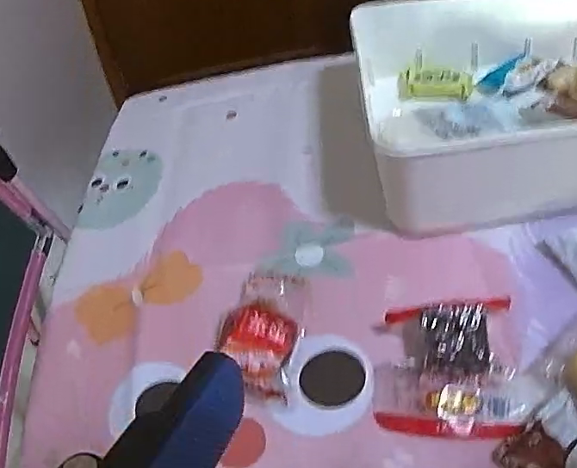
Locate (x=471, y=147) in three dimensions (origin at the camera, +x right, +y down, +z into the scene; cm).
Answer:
(11.2, -5.4, 31.0)

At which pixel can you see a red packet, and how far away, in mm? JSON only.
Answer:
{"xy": [257, 336], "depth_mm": 315}

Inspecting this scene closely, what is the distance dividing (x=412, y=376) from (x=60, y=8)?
149.7 centimetres

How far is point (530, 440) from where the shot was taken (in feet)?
0.808

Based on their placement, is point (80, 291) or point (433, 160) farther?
point (80, 291)

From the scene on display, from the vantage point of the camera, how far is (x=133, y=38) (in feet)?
5.249

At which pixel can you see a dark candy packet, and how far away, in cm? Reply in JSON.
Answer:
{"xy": [448, 362], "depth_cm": 28.7}

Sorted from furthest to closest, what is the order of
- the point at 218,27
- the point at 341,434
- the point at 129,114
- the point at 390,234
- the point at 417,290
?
1. the point at 218,27
2. the point at 129,114
3. the point at 390,234
4. the point at 417,290
5. the point at 341,434

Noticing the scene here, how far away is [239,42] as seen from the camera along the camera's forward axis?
161.9 cm

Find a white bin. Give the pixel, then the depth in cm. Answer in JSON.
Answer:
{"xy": [560, 181], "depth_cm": 33.5}

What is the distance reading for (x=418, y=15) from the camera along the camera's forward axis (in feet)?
1.596

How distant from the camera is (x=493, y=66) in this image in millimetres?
519

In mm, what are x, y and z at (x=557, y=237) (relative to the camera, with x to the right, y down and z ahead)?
(184, 4, 331)

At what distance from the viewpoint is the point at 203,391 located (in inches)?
4.10

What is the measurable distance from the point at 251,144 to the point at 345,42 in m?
1.244

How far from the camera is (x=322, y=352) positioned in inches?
13.09

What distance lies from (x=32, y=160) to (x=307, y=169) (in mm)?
1014

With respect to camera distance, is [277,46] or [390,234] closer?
[390,234]

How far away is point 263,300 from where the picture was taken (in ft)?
1.144

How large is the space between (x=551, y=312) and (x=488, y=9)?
332 mm
